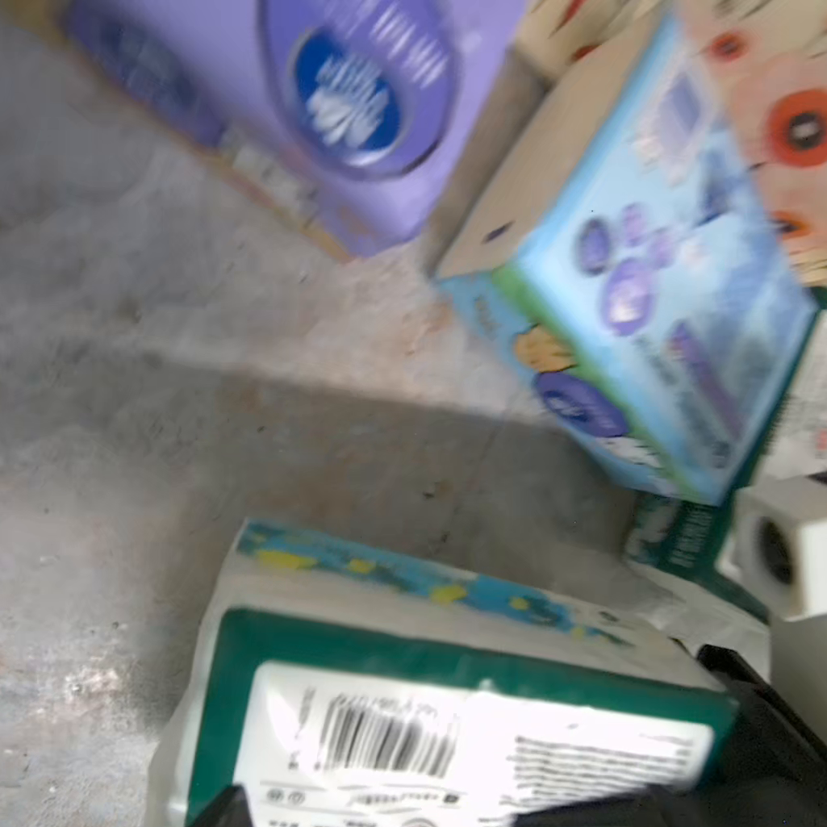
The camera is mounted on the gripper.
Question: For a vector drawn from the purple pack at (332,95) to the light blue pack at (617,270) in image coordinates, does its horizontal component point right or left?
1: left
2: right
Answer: 2: right

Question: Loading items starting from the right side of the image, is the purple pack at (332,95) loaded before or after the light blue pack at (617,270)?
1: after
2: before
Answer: 1: after

